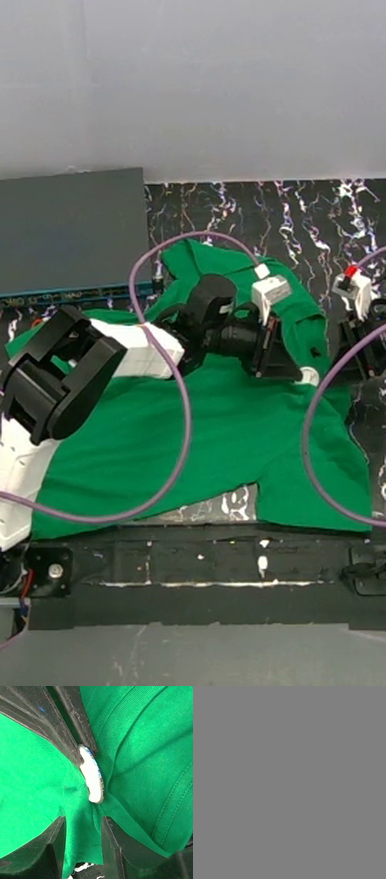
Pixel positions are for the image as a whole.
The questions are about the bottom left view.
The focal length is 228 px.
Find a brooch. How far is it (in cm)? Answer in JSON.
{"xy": [92, 780], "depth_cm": 14.8}
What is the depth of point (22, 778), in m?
0.26
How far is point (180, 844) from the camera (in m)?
0.16
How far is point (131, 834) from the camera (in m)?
0.17
